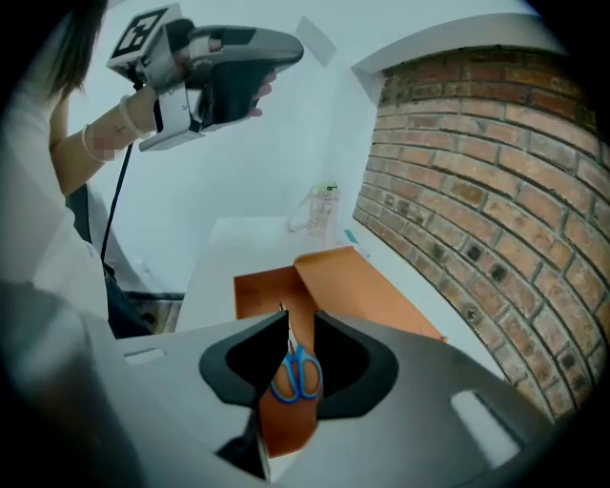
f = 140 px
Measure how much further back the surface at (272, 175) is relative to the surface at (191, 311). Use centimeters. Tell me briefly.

37.9 cm behind.

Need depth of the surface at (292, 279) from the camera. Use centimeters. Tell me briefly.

It's 27.3 cm away.

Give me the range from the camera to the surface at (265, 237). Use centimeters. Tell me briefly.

Roughly 42.6 cm from the viewpoint.

